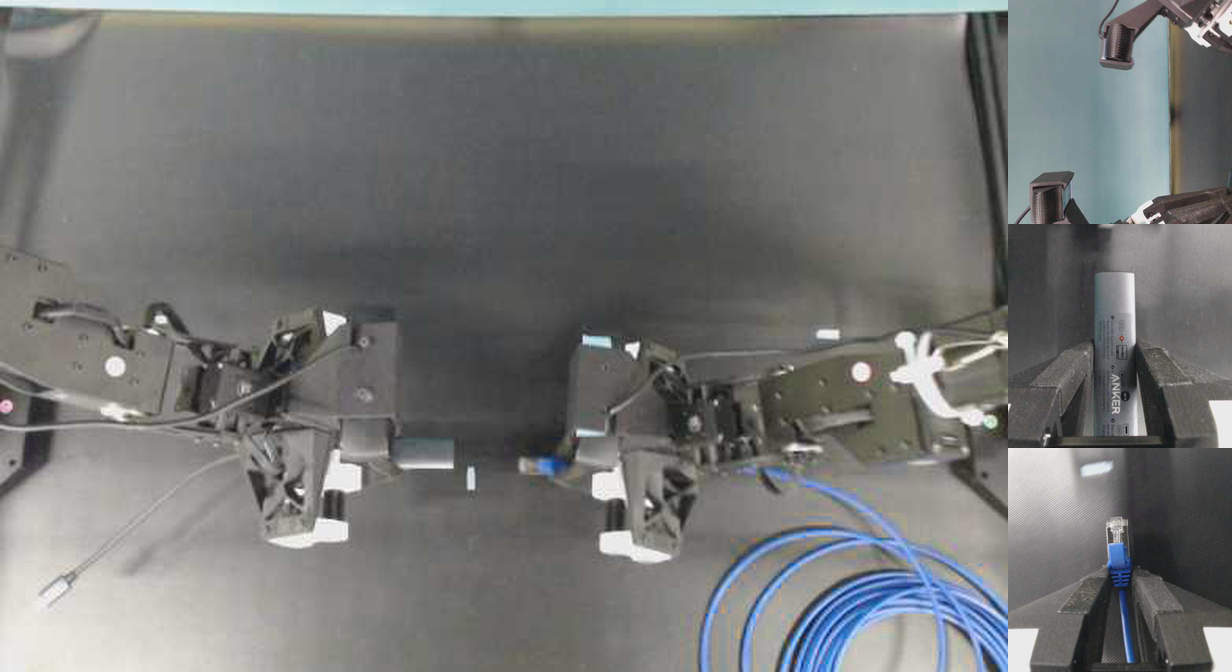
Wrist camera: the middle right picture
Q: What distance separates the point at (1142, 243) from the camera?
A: It's roughly 18.8 cm from the lens.
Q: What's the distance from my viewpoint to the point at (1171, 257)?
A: Depth: 18.9 cm.
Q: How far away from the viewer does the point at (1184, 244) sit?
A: Estimated at 18.9 cm.
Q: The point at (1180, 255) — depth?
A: That's 18.9 cm.
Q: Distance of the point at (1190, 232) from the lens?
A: It's 18.9 cm away.
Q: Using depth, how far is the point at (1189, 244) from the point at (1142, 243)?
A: roughly 3.1 cm
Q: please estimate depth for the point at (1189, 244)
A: The point at (1189, 244) sits about 18.9 cm away.
